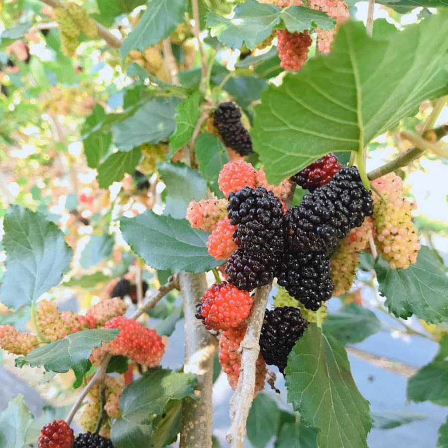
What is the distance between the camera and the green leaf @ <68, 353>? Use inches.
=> 7.5
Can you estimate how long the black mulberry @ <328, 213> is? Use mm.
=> 26
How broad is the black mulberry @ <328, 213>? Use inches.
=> 0.6
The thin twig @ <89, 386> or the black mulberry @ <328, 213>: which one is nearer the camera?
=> black mulberry
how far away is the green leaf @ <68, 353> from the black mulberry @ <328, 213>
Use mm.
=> 93
